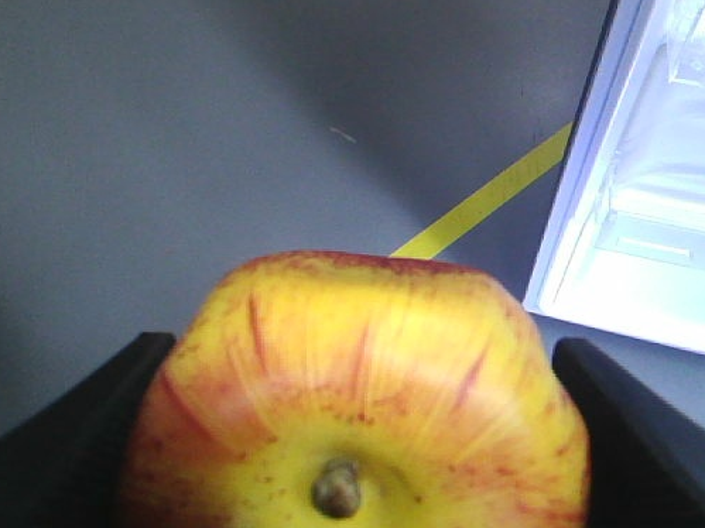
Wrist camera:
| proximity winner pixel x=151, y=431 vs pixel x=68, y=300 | pixel x=151, y=431 |
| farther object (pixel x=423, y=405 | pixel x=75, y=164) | pixel x=75, y=164 |
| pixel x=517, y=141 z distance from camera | 4.5 ft |
